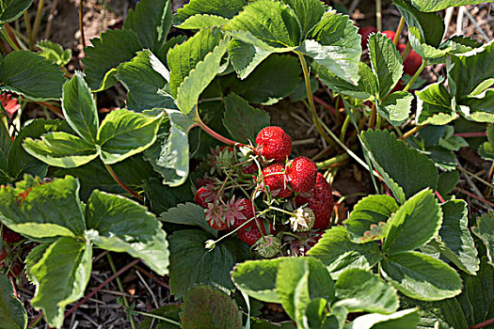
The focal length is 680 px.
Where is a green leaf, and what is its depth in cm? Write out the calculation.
Pixel: (126, 229)
Endpoints: (87, 202), (167, 259)
Span in the image = √((167 − 87)² + (259 − 202)²) = 98 px
Actual span ≈ 5.9 cm
Distance from the camera = focal length × actual span / span in the image = 680 × 5.9 / 98 = 40.9 cm
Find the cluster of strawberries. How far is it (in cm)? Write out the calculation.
Pixel: (276, 187)
Endpoints: (198, 190), (330, 193)
Span in the image = √((330 − 198)² + (193 − 190)²) = 132 px
Actual span ≈ 9.0 cm
Distance from the camera = focal length × actual span / span in the image = 680 × 9.0 / 132 = 46.4 cm
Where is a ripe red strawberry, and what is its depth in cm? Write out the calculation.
Pixel: (319, 202)
Endpoints: (317, 173), (321, 228)
Span in the image = √((321 − 317)² + (228 − 173)²) = 55 px
Actual span ≈ 3.9 cm
Distance from the camera = focal length × actual span / span in the image = 680 × 3.9 / 55 = 48.2 cm
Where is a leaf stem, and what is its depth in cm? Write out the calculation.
Pixel: (311, 99)
Endpoints: (298, 52), (327, 142)
Span in the image = √((327 − 298)² + (142 − 52)²) = 95 px
Actual span ≈ 6.9 cm
Distance from the camera = focal length × actual span / span in the image = 680 × 6.9 / 95 = 49.4 cm
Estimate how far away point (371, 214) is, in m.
0.437
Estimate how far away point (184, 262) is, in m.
0.473
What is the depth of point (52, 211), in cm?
41.5
